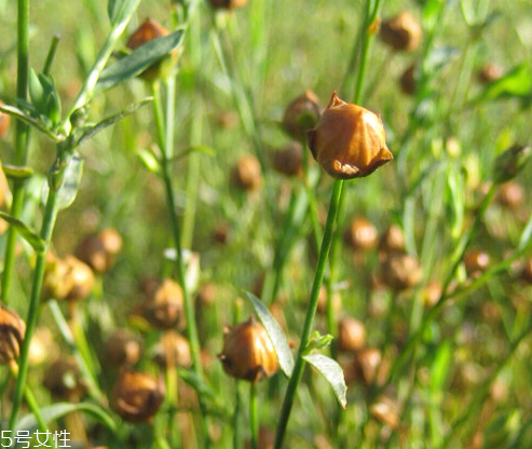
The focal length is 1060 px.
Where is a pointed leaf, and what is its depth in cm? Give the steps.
Position in the image: (138, 60)
Endpoints: (96, 86), (182, 32)
Apparent size = √((182 - 96)² + (86 - 32)²) = 102 px
Actual size ≈ 1.1 cm
Depth = focal length · actual size / apparent size = 1060 · 1.1 / 102 = 11.4 cm
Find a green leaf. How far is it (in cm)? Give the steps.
Position in the image: (64, 411)
Endpoints: (15, 424), (108, 412)
Apparent size = √((108 - 15)² + (424 - 412)²) = 94 px
Actual size ≈ 1.1 cm
Depth = focal length · actual size / apparent size = 1060 · 1.1 / 94 = 12.4 cm
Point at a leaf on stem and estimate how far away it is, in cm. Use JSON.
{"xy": [273, 335], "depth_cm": 11.0}
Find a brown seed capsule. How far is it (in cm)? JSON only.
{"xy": [349, 140], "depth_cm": 10.1}
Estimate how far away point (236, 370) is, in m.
0.12
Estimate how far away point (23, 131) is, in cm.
12.2
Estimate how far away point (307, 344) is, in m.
0.11
